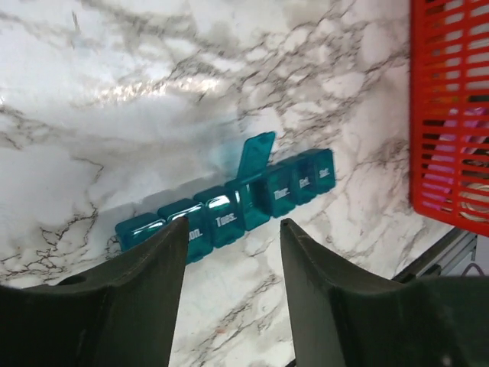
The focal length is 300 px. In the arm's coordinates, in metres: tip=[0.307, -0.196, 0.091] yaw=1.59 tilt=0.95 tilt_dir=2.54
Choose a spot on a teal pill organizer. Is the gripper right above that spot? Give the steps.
Teal pill organizer: at (189, 208)
Going straight down, the gripper lands at: (174, 203)
Offset right in the picture ≈ 0.006 m
Offset up in the picture ≈ -0.002 m
Picture right, in the arm's axes = (cos(yaw), sin(yaw)) = (cos(1.59), sin(1.59)) = (-0.019, 1.000)
Picture up, in the arm's axes = (-sin(yaw), cos(yaw)) = (-1.000, -0.019)
Move = offset right · picture right + offset up · picture up = 0.006 · (-0.019, 1.000) + (-0.002) · (-1.000, -0.019) = (0.002, 0.006) m
Target = tip + move = (0.307, -0.196) + (0.002, 0.006) = (0.309, -0.190) m
Length of the move = √(0.002² + 0.006²) = 0.006 m
Lined up (within 0.02 m)? 0.006 < 0.02, so yes
